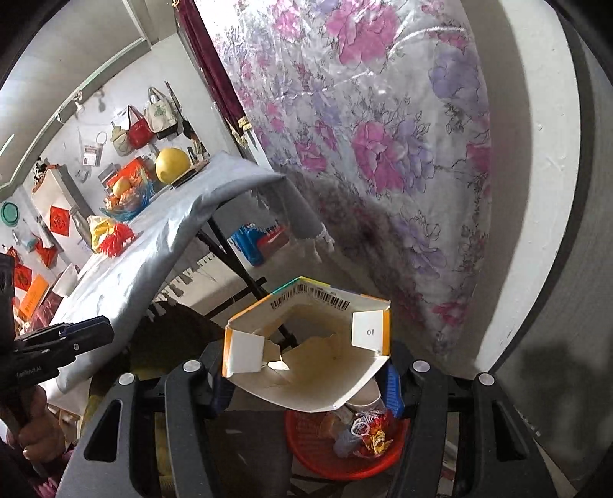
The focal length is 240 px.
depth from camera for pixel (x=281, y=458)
roughly 10.4 inches
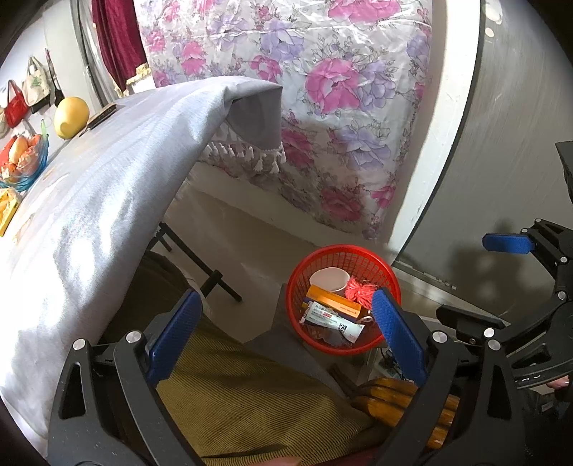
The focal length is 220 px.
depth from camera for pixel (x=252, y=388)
roughly 5.5 inches
